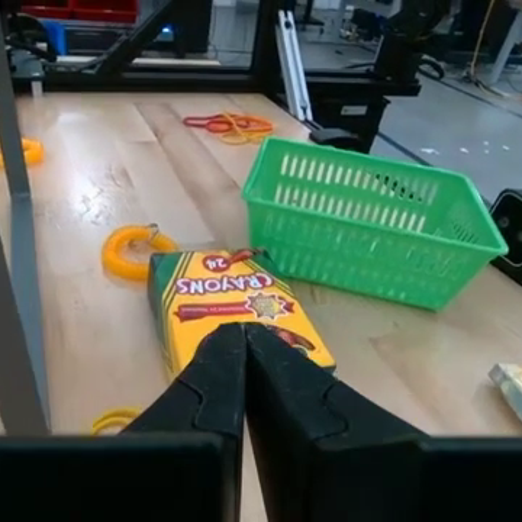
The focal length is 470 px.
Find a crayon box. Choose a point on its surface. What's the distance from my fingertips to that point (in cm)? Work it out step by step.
Where the fingertips would meet: at (244, 347), depth: about 11.0 cm
Crayon box: at (232, 296), depth: about 24.8 cm
Forward = object depth - fingertip depth = 24.8 - 11.0 = 13.8 cm
Right of the fingertips: about 0.7 cm
Down from the fingertips: about -0.3 cm
Total distance = sqrt(forward^2 + right^2 + down^2) = sqrt(13.8^2 + 0.7^2 + (-0.3)^2) = 13.8 cm
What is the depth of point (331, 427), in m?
0.06
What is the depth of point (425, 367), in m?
0.26
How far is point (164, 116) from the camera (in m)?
0.55
